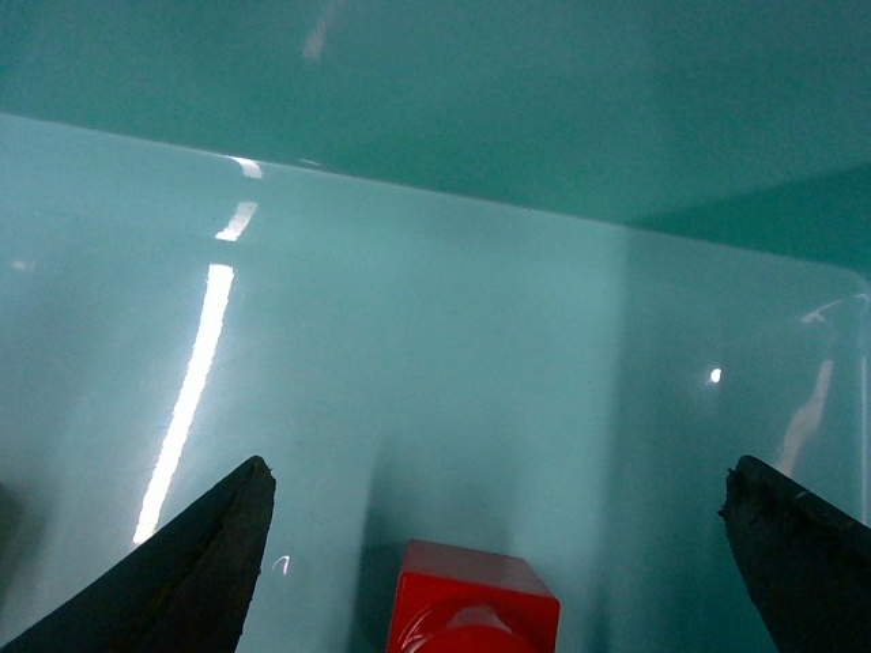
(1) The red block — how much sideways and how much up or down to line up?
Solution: Left: 0.3 cm / down: 2.0 cm.
